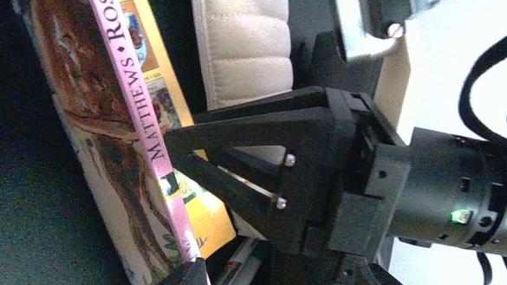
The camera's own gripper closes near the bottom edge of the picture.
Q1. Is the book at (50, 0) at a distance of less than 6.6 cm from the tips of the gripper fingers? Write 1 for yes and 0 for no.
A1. 0

